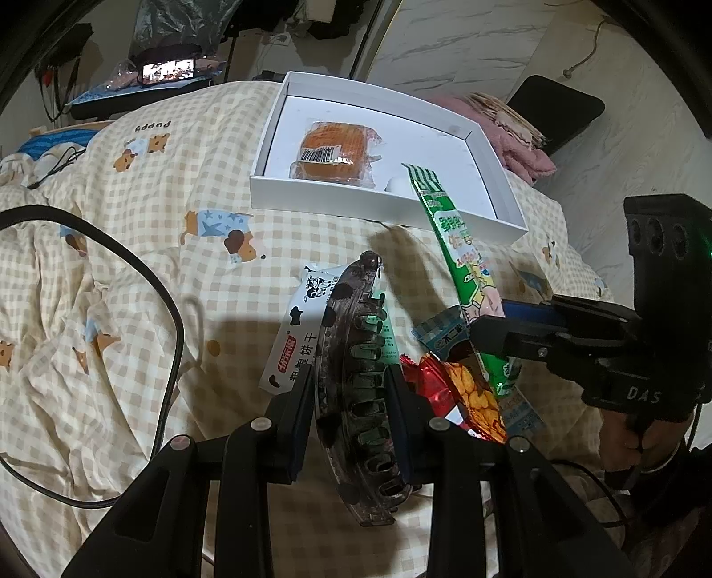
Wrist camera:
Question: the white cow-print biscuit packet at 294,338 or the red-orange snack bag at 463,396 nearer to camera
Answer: The red-orange snack bag.

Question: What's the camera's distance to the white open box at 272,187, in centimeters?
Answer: 18.2cm.

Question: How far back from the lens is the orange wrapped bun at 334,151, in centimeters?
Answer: 18.4cm.

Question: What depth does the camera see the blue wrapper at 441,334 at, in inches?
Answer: 7.8in.

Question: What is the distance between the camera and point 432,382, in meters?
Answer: 0.133m.

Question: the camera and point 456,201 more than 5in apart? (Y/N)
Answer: Y.

